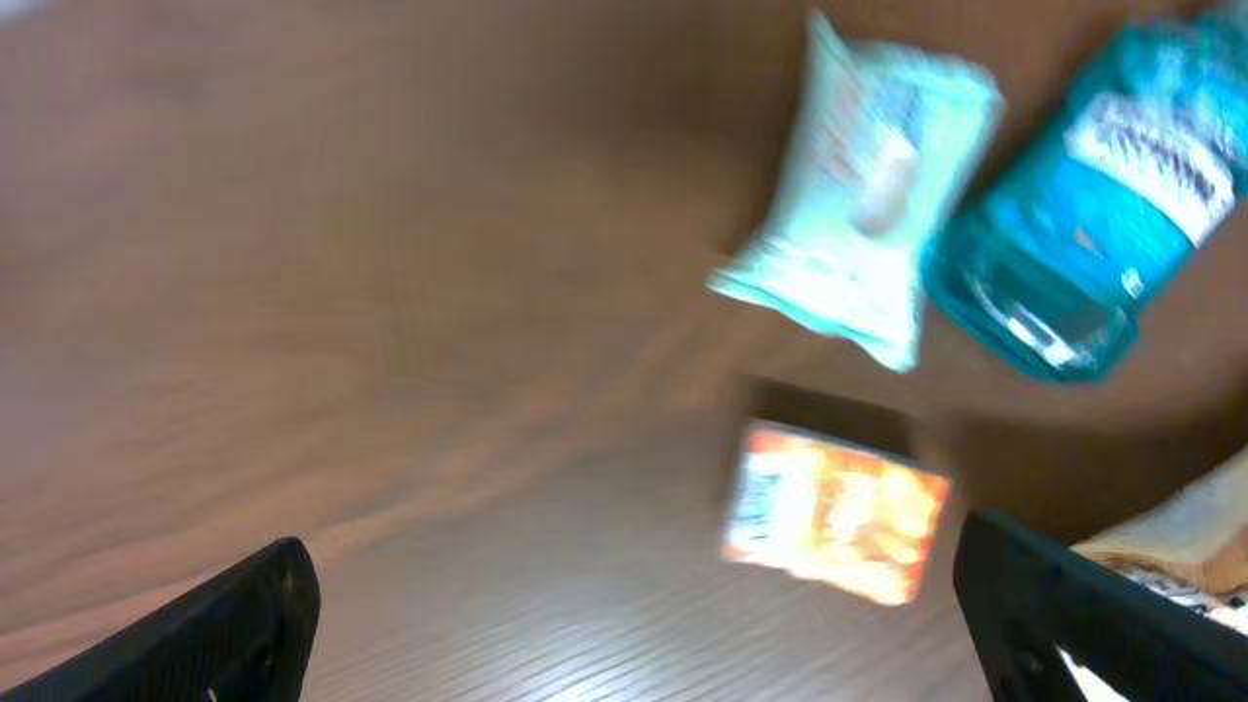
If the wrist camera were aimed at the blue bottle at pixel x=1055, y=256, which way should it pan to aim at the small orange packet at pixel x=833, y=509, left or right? Left.
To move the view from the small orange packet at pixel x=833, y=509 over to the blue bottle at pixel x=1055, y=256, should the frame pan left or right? Right.
